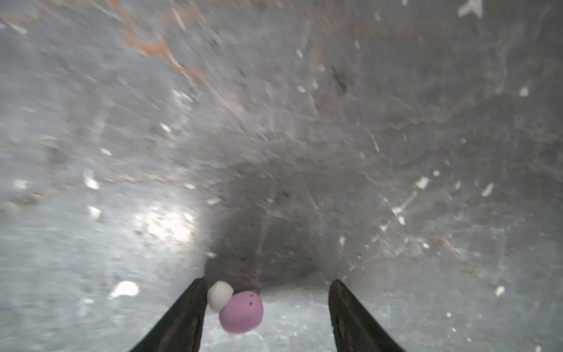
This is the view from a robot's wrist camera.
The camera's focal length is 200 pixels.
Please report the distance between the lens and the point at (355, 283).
About 4.2in.
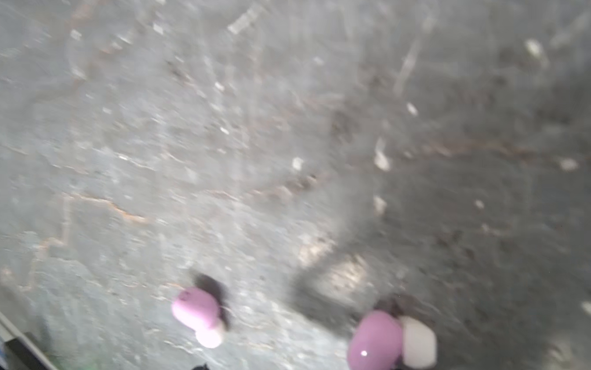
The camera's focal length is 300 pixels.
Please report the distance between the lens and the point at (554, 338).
About 2.8in.
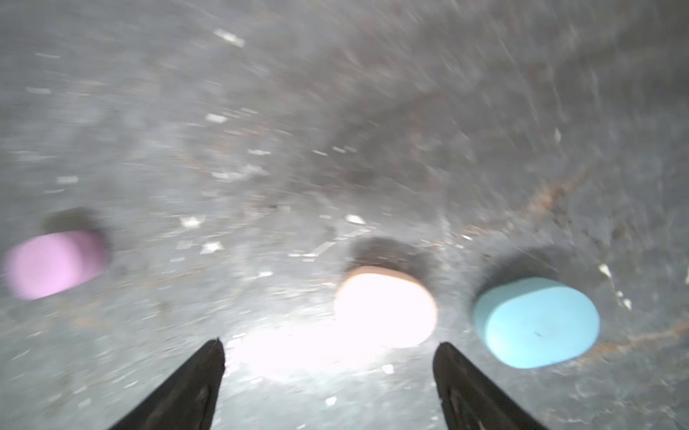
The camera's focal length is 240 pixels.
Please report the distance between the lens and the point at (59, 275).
About 7.1in.
